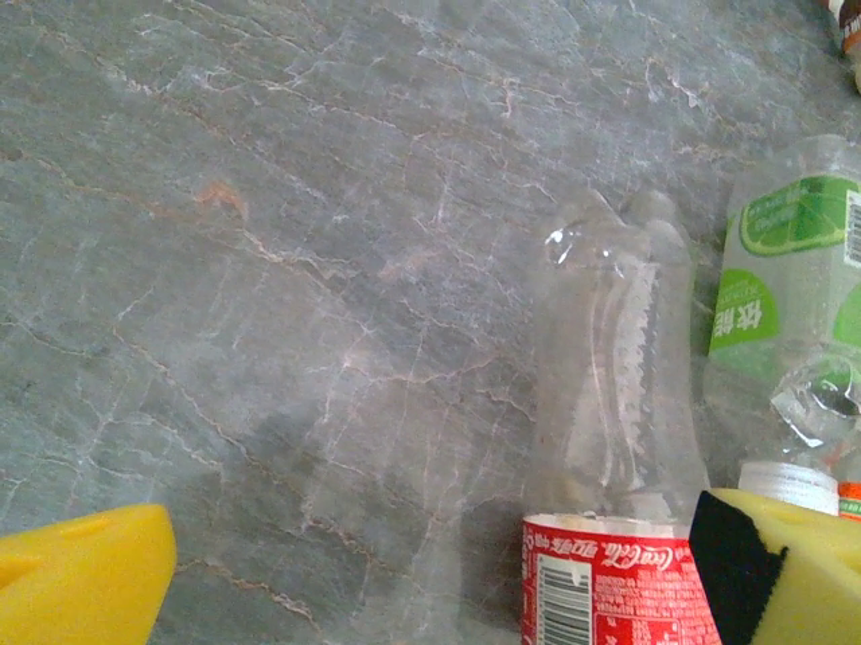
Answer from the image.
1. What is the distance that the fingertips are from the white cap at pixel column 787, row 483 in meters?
0.171
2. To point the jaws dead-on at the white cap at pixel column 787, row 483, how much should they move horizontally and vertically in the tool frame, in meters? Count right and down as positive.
0.134, 0.067
